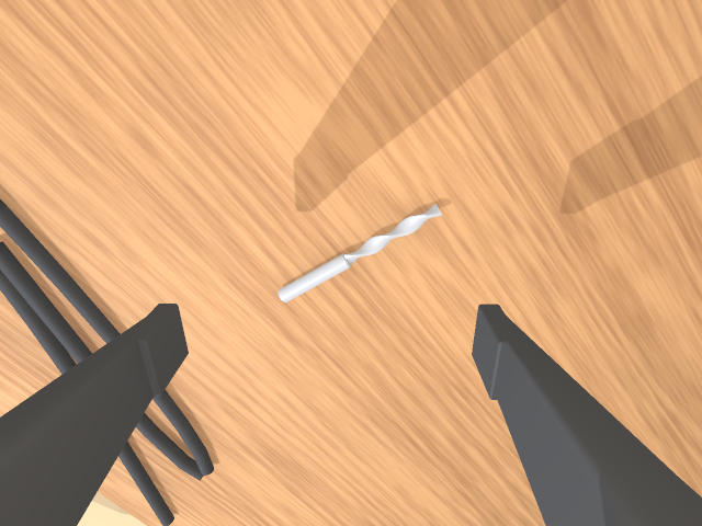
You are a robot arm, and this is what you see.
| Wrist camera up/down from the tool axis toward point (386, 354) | Down |
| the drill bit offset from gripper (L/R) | Right by 0.6 cm |
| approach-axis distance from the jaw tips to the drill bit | 4.4 cm |
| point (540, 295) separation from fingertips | 9.8 cm |
